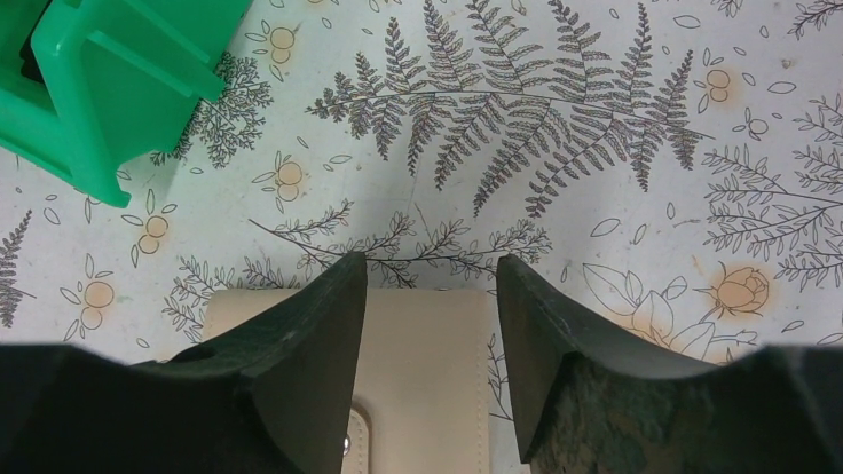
<question>State the distance between the gripper fingertips and the beige card holder at x=430, y=371.</question>
<answer>5 cm.</answer>
